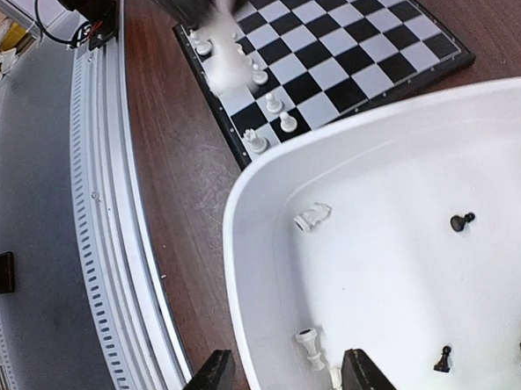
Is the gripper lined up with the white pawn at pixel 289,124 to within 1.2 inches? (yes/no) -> no
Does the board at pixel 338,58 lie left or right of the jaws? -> right
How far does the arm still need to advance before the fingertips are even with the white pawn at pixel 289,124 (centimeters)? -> 22.1 centimeters
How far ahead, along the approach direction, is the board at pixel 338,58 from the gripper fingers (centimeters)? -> 25.9 centimeters
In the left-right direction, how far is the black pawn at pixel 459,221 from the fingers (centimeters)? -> right 15.3 centimeters
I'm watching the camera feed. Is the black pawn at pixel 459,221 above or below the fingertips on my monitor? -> above
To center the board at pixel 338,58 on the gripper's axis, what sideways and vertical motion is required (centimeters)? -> right 5.5 centimeters; up 11.5 centimeters
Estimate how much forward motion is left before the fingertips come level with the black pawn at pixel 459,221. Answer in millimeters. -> 144 millimeters
